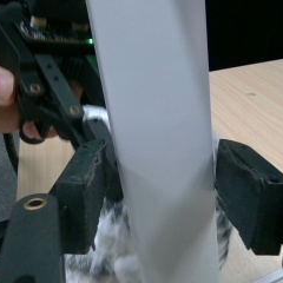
the flat grey-white strip at x=154, y=118 depth: 7.6cm.
estimated depth of the point at x=9, y=139: 32.2cm.
depth of the point at x=124, y=250: 12.9cm.
shallower of the point at x=162, y=267 and the point at x=264, y=97: The point at x=162, y=267.
camera-to-point at x=217, y=110 distance: 40.4cm.
